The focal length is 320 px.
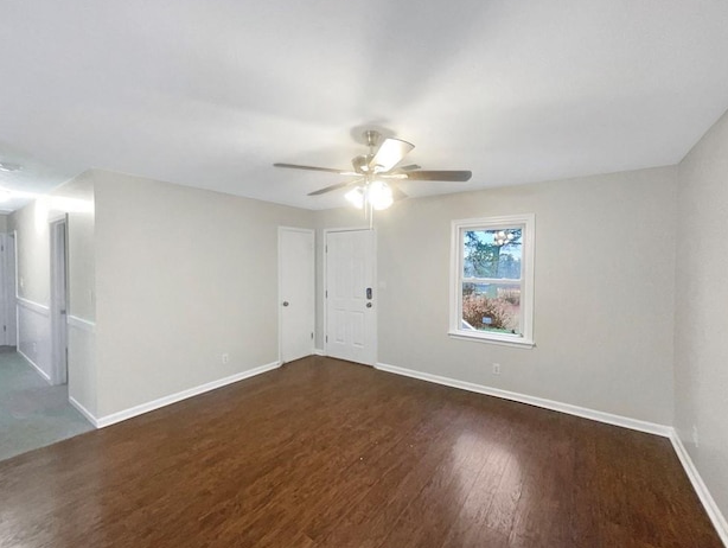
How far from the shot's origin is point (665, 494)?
1.99 meters

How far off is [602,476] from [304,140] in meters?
3.13

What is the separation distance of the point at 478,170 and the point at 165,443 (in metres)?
3.57

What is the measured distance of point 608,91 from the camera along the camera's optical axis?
1561 millimetres

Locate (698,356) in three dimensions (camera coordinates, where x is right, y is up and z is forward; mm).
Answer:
(2272, -561, 2097)

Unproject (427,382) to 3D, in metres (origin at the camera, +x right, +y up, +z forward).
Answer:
(0.80, -1.37, 3.94)

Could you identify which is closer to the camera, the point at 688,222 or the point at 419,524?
the point at 419,524

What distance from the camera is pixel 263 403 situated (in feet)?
11.0

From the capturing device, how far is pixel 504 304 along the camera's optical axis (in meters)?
3.57

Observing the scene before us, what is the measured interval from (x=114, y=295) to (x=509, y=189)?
4093mm

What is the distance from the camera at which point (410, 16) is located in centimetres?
111

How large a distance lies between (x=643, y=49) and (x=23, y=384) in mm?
6212

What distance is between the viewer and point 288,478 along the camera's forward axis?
2.18 m

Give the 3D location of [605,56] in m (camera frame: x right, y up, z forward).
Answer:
(0.99, 0.89, 1.29)

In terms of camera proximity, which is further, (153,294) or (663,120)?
(153,294)

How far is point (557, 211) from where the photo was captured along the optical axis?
3.14 m

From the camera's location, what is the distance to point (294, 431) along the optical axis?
9.20 feet

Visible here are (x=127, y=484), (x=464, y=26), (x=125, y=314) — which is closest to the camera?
(x=464, y=26)

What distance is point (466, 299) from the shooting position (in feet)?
12.6

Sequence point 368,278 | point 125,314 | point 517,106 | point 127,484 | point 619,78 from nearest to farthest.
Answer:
point 619,78 → point 517,106 → point 127,484 → point 125,314 → point 368,278

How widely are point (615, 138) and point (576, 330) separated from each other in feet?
5.88

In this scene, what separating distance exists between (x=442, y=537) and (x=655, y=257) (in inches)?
111

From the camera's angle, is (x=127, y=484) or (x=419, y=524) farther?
(x=127, y=484)
